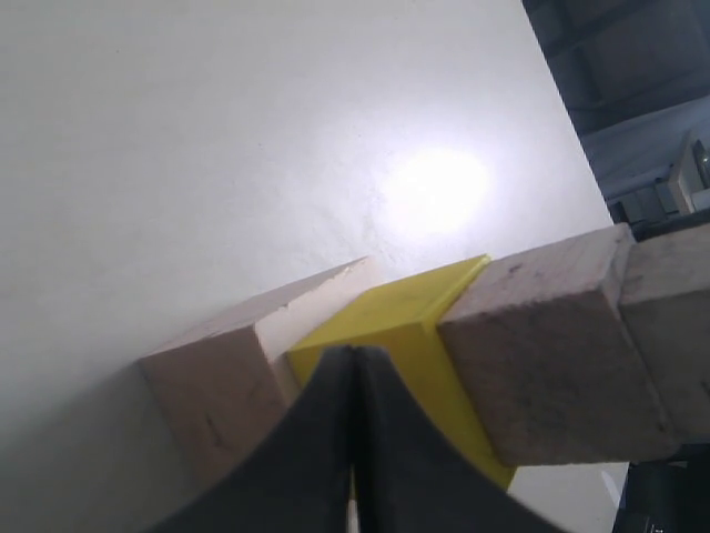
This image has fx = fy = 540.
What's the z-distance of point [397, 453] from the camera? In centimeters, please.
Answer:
7.6 cm
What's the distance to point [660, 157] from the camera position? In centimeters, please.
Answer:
183.8 cm
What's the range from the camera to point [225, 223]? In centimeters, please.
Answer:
29.6 cm
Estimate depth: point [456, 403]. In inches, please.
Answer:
6.4 in
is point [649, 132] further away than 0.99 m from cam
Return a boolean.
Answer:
True
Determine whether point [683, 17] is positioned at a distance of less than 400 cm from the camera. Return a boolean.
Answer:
True
